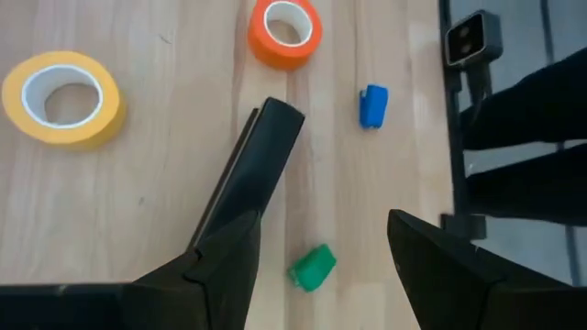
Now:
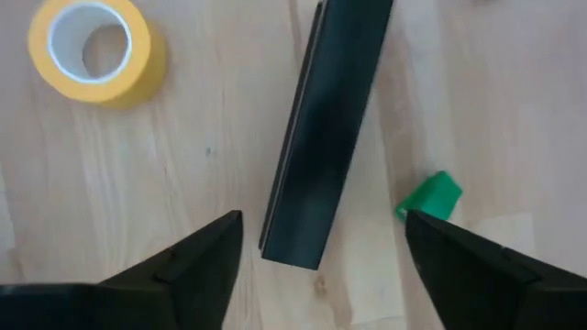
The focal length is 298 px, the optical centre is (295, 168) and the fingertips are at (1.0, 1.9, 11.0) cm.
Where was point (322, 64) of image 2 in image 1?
[248, 153]
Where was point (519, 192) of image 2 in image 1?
[376, 267]
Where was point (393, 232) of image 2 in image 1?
[283, 289]
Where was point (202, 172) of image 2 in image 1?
[130, 218]
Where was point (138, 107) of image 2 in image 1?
[87, 151]
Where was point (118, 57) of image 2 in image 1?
[84, 111]
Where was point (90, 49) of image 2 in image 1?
[53, 98]
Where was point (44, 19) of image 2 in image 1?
[25, 71]
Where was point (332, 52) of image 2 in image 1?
[257, 146]
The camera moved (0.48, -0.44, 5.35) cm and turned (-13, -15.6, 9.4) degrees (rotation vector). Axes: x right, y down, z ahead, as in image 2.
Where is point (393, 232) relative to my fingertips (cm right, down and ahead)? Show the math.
In image 1: (283, 289)
Lens distortion: small
With the camera's turn undone = (283, 289) rotated by (13, 15.6, -9.4) degrees = (378, 212)
Disparity in y = 212 − 232 = -20 px
Pixels from centre = 212 − 168 = 44 px
Depth = (focal length × move down − pixels from centre × move ahead) ÷ disparity = (298 × (-0.44) − 44 × 5.35) ÷ (-20) = (-131.12 − 235.4) ÷ (-20) = -366.52 ÷ (-20) = 18.3 cm
Right of the camera = (x − centre x) × depth ÷ focal length = (393 − 295) × 18.3 ÷ 298 = 6.0 cm
Down from the camera = (y − centre y) × depth ÷ focal length = (232 − 168) × 18.3 ÷ 298 = 3.9 cm
From the fingertips = (right, down, depth) − fingertips = (6.0, 3.9, 18.3) − (1.0, 1.9, 11.0) = (5.0, 2.0, 7.3) cm
Between the fingers? no
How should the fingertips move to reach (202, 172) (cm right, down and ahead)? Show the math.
In image 1: (130, 218)
Lens distortion: small
With the camera's turn undone = (130, 218) rotated by (13, 15.6, -9.4) degrees = (230, 165)
Disparity in x = 230 − 202 = 28 px
Pixels from centre = 230 − 295 = -65 px
Depth = (focal length × move right − pixels from centre × move ahead) ÷ disparity = (298 × 0.48 − (-65) × 5.35) ÷ 28 = (143.04 − (-347.75)) ÷ 28 = 490.79 ÷ 28 = 17.5 cm
Right of the camera = (x − centre x) × depth ÷ focal length = (202 − 295) × 17.5 ÷ 298 = -5.5 cm
Down from the camera = (y − centre y) × depth ÷ focal length = (172 − 168) × 17.5 ÷ 298 = 0.2 cm
From the fingertips = (right, down, depth) − fingertips = (-5.5, 0.2, 17.5) − (1.0, 1.9, 11.0) = (-6.5, -1.7, 6.5) cm
Between the fingers? no
